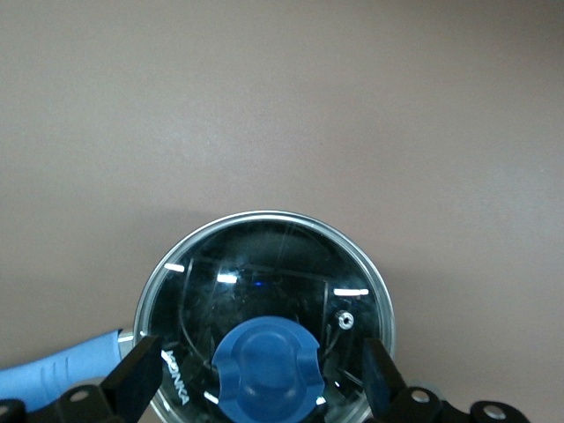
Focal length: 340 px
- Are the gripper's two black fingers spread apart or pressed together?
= They are spread apart.
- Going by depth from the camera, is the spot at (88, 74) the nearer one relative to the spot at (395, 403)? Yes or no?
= No.
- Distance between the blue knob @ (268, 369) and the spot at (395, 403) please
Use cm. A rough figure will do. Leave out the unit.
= 9
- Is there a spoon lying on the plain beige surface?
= No, there is no spoon on the surface.
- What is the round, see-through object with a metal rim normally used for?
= It is a lid, normally used for covering a pot or pan.
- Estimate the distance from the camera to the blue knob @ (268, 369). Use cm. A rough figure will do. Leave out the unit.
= 18
